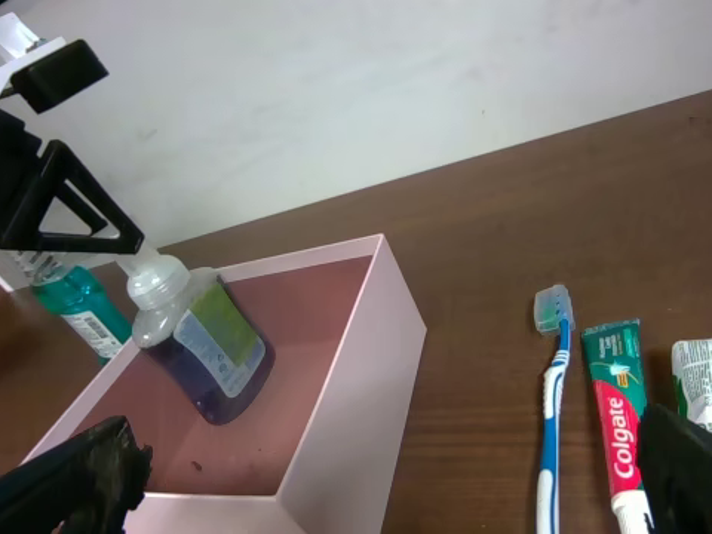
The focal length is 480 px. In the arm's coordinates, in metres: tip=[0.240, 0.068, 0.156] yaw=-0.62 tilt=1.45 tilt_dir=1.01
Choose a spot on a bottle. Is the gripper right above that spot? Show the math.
Bottle: at (206, 349)
Going straight down, the gripper lands: below the picture
Offset right in the picture: about -0.169 m
Offset up in the picture: about 0.201 m
Picture right, in the arm's axes = (cos(yaw), sin(yaw)) = (cos(-0.62), sin(-0.62)) = (0.814, -0.581)
Picture up, in the arm's axes = (-sin(yaw), cos(yaw)) = (0.581, 0.814)
Move = offset right * picture right + offset up * picture up = -0.169 * (0.814, -0.581) + 0.201 * (0.581, 0.814) = (-0.021, 0.262) m
Goal = tip + move = (0.240, 0.068) + (-0.021, 0.262) = (0.219, 0.330) m
Distance to move = sqrt((-0.021)^2 + 0.262^2) = 0.263 m
Lined up (within 0.02 m)? 0.263 >= 0.02, so no
